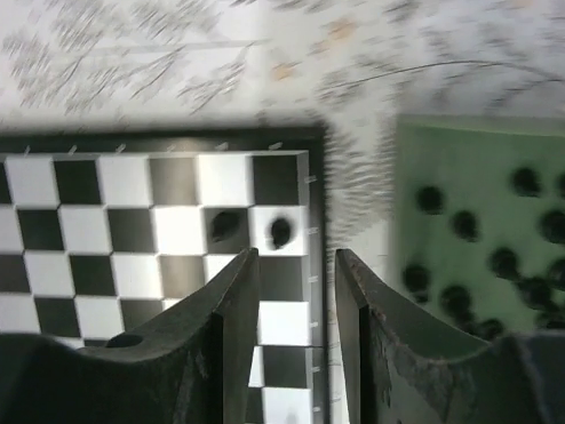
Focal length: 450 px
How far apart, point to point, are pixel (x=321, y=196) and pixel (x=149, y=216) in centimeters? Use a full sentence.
A straight line from pixel (x=321, y=196) to pixel (x=149, y=216) would be 10.9 cm long.
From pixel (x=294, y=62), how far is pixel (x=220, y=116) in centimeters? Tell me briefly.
Straight-line distance, pixel (x=294, y=62) to pixel (x=220, y=116): 5.6 cm.
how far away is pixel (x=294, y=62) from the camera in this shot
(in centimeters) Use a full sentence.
Along the camera's viewing axis, pixel (x=294, y=62) is 26.0 cm out.
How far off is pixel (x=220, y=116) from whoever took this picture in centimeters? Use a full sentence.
Measured from the camera, pixel (x=220, y=116) is 27.5 cm away.
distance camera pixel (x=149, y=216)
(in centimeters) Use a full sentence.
The distance between the lens and pixel (x=149, y=216) is 28.3 cm.
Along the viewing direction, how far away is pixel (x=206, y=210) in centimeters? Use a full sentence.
Pixel (x=206, y=210) is at a depth of 27.6 cm.
